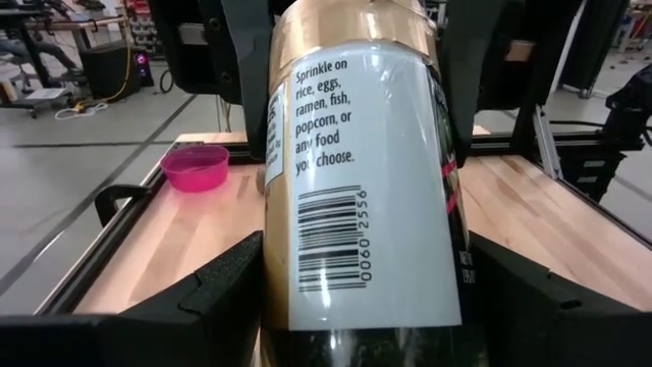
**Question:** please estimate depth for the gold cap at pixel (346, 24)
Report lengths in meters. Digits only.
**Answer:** 0.10

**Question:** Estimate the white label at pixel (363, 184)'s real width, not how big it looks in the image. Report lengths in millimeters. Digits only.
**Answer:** 37

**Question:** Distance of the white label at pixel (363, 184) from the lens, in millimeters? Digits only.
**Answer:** 76

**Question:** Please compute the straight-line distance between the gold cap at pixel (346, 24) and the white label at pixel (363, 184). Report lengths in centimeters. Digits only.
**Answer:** 5

